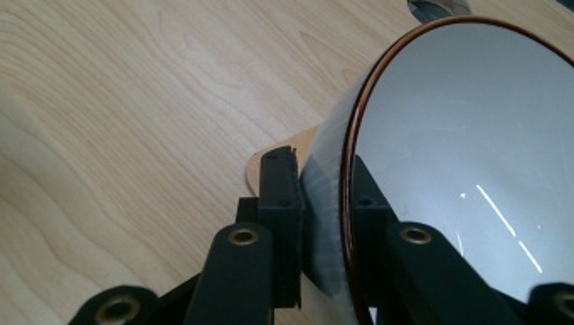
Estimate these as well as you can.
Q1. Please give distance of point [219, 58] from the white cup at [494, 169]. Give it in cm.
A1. 16.1 centimeters

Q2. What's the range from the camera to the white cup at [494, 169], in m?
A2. 0.147 meters

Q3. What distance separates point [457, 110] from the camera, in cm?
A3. 13.6 centimeters

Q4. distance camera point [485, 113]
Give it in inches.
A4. 5.4 inches

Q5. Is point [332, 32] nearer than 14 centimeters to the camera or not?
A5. no

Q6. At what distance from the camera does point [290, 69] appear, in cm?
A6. 22.8 centimeters

